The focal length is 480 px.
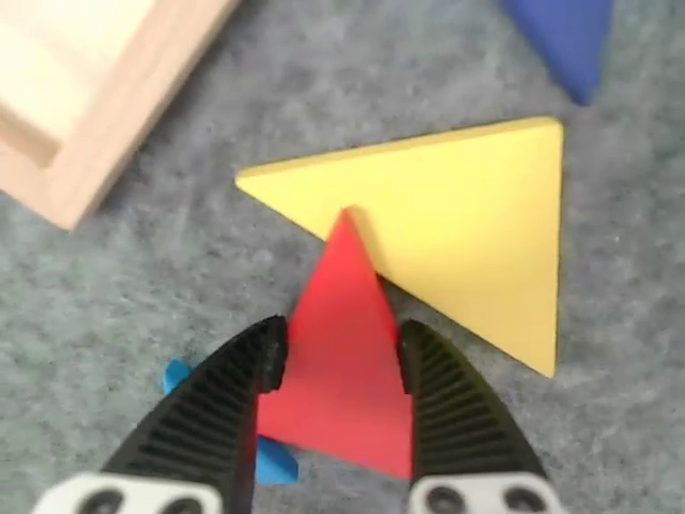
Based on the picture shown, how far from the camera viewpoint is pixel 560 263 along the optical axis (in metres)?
0.125

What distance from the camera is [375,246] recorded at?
0.386 feet

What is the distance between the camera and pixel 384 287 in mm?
127

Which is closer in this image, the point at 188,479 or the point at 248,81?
the point at 188,479

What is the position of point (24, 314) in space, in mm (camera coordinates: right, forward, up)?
(-81, 126, -16)

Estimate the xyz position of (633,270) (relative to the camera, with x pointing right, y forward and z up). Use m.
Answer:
(0.076, 0.126, -0.005)

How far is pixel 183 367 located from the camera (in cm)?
13.3

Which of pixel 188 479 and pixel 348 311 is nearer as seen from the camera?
pixel 188 479

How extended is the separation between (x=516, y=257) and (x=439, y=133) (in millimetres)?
35

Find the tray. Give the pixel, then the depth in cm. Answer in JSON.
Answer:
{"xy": [118, 118], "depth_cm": 9.8}

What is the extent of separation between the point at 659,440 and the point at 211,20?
6.70 inches

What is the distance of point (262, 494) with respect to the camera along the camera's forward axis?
0.154 m

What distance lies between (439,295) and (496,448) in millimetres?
45

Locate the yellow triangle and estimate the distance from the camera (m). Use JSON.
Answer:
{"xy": [460, 236], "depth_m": 0.116}

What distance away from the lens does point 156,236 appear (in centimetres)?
11.9

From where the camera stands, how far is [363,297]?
113 millimetres

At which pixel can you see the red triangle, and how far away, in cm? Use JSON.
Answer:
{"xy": [343, 396], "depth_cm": 12.6}

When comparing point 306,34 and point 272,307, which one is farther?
point 272,307

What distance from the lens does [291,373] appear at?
0.123 metres

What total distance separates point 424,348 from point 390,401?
2.3cm
